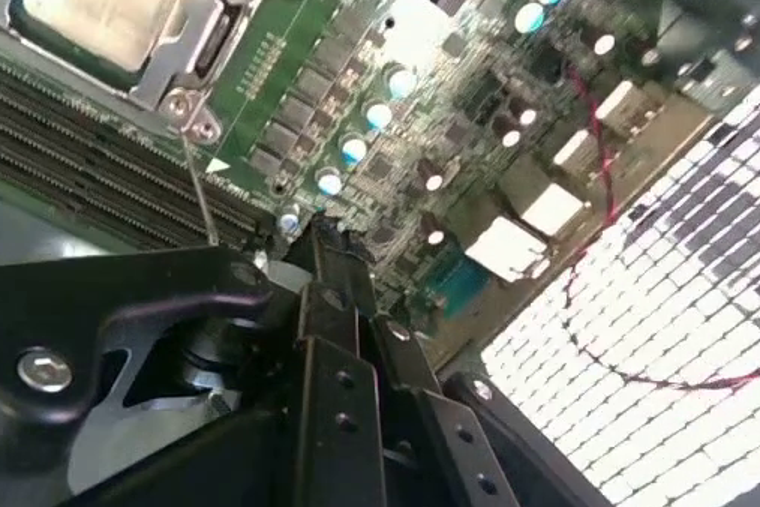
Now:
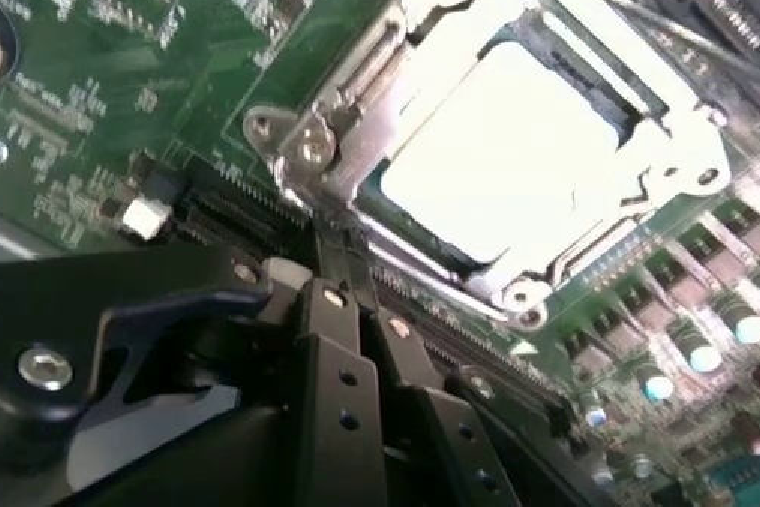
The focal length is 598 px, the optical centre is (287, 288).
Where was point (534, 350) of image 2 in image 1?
[226, 165]
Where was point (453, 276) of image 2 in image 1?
[118, 92]
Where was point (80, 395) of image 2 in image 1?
on the gripper
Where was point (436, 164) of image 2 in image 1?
out of view
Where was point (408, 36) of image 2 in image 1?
out of view
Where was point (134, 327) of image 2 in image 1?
on the gripper
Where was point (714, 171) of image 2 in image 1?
out of view
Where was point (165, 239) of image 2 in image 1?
out of view
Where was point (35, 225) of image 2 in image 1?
out of view
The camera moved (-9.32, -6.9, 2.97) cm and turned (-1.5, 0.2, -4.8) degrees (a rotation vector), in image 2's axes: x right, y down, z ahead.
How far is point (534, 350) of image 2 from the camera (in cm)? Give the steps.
Same point in image 1: (226, 165)
Lens distortion: small
Without the rotation = (226, 165) rotated by (1.5, -0.2, 4.8) degrees = (235, 144)
Disparity in x = 235 − 534 = -299 px
Pixels from centre = 235 − 287 = -52 px
Depth = (focal length × move right − pixels from centre × move ahead) / disparity = (598 × (-9.32) − (-52) × 2.97) / (-299) = (-5573.36 − (-154.44)) / (-299) = -5418.92 / (-299) = 18.1 cm
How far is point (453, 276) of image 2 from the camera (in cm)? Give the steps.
Same point in image 1: (118, 92)
Lens distortion: small
Without the rotation = (118, 92) rotated by (1.5, -0.2, 4.8) degrees = (132, 61)
Disparity in x = 132 − 453 = -321 px
Pixels from centre = 132 − 287 = -155 px
Depth = (focal length × move right − pixels from centre × move ahead) / disparity = (598 × (-9.32) − (-155) × 2.97) / (-321) = (-5573.36 − (-460.35)) / (-321) = -5113.01 / (-321) = 15.9 cm
